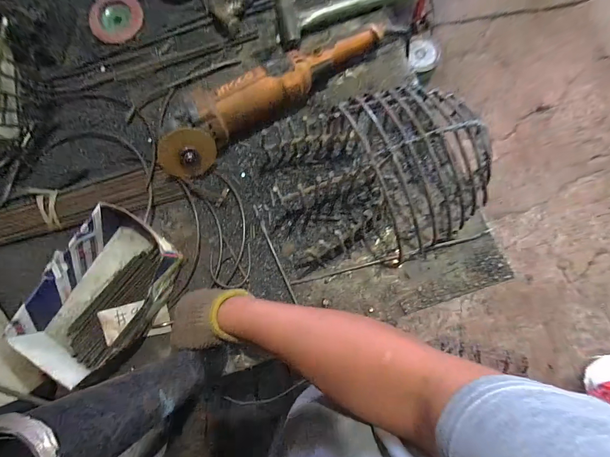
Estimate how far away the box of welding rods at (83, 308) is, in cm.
41.6
